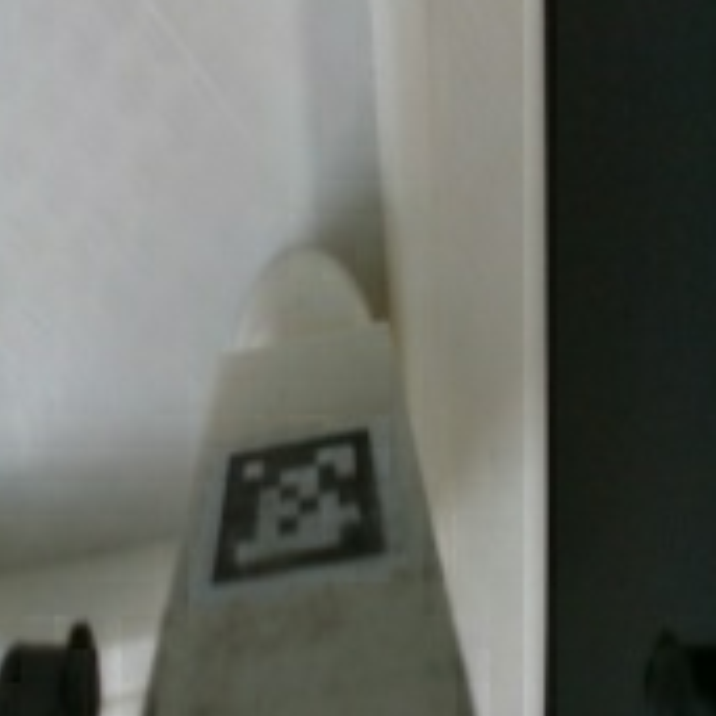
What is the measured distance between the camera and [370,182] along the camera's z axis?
0.143m

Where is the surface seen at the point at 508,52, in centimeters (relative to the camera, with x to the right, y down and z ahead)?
(2.6, -3.0, 11.6)

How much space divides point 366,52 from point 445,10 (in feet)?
0.091

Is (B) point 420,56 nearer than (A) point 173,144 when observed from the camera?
Yes

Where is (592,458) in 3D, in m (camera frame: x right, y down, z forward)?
(0.057, 0.014, 0.164)

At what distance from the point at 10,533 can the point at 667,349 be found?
6.10 inches

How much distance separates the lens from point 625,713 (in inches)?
6.99

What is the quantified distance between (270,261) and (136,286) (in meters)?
0.029

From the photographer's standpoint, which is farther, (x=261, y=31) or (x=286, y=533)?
(x=261, y=31)

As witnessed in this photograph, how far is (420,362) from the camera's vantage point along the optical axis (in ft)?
0.410

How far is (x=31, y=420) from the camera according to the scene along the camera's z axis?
0.144m

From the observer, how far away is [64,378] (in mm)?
144

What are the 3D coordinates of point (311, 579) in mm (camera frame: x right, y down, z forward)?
(-5, 14, 74)

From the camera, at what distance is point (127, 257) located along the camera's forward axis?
14.0cm

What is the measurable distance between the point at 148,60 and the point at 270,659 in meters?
0.092

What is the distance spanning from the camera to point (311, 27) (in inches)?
5.36

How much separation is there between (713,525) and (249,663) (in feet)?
0.474

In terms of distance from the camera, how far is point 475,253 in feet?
0.401

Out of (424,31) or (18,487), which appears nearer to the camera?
(424,31)

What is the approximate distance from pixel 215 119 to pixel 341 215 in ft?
0.095

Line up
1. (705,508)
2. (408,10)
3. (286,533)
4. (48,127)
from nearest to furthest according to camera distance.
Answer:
(286,533)
(408,10)
(48,127)
(705,508)

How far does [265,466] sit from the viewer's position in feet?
0.294

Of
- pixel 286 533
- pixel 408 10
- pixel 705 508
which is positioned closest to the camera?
pixel 286 533
